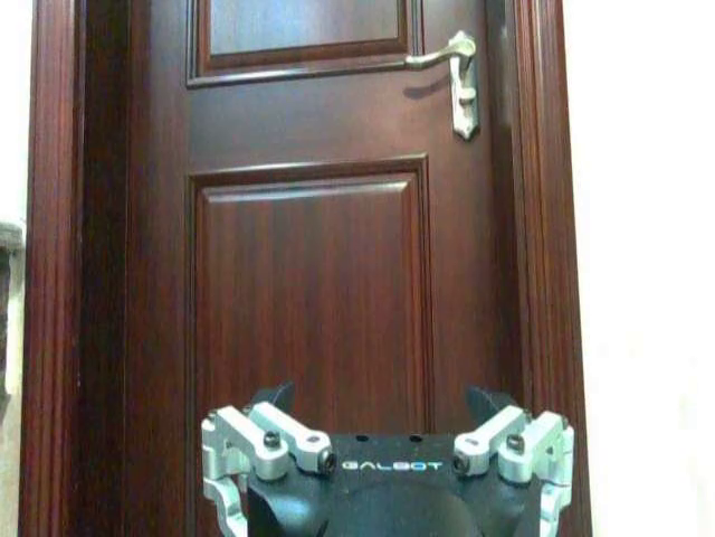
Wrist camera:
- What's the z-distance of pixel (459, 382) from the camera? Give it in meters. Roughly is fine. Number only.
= 0.62
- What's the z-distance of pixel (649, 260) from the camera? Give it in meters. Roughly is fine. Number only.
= 0.51
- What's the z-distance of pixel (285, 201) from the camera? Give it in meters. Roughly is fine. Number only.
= 0.67
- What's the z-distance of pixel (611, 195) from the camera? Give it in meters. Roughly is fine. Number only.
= 0.52
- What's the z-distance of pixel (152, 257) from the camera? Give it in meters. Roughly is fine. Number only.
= 0.68
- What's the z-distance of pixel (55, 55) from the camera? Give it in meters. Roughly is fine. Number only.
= 0.60
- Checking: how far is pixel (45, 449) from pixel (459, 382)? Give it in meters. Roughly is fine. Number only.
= 0.66
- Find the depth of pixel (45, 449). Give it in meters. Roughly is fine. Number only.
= 0.55
